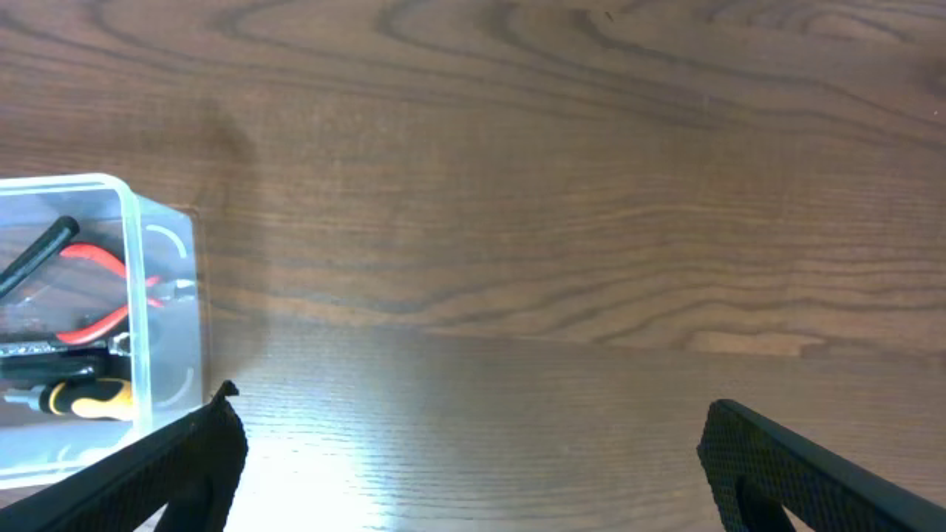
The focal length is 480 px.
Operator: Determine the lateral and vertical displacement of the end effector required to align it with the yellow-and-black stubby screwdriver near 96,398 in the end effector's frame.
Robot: left 27.6 centimeters, down 16.5 centimeters
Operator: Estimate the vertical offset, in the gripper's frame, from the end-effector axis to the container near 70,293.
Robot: down 11.1 centimeters
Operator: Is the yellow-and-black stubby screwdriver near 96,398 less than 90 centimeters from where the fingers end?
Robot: yes
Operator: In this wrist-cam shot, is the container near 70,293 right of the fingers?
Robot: no
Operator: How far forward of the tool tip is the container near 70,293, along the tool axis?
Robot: ~26.8 centimeters
